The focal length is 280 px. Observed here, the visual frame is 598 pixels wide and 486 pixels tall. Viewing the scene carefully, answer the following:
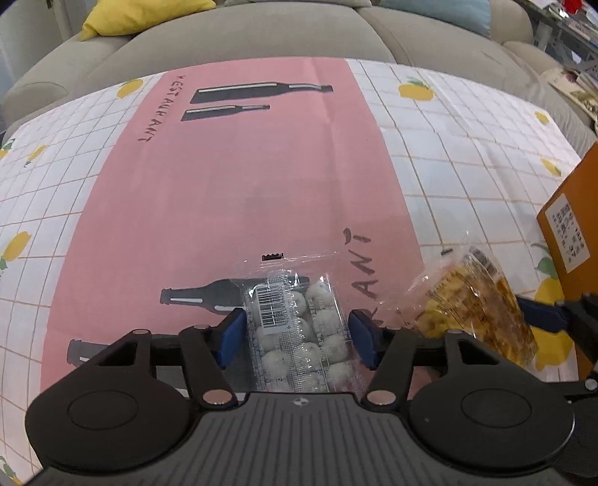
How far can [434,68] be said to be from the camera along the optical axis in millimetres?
403

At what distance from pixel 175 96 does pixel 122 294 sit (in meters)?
0.27

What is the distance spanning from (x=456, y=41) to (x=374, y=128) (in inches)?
23.10

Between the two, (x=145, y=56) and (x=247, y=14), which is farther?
(x=247, y=14)

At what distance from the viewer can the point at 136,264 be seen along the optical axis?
17.8 centimetres

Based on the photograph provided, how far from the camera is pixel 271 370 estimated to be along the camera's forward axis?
0.13 meters

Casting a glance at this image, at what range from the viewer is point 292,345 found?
136 millimetres

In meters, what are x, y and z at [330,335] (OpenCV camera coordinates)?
(0.015, 0.044, 0.140)

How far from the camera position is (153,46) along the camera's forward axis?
1.400 feet

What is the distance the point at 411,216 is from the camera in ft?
0.68

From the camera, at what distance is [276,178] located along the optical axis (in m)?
0.22

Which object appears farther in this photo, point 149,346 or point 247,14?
point 247,14

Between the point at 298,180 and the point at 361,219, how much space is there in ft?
0.20

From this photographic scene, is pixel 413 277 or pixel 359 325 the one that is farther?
pixel 413 277

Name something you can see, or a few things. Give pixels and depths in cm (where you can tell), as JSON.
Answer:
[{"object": "tablecloth", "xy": [224, 209], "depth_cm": 20.4}, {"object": "yellow cushion", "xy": [142, 14]}, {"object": "yellow packet", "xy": [478, 299], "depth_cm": 13.5}, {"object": "grey sofa", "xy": [243, 40], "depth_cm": 40.2}]

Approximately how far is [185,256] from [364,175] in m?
0.16

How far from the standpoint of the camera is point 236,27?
1.446ft

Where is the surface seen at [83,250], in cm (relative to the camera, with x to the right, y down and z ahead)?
(-18.5, 0.0, 18.3)
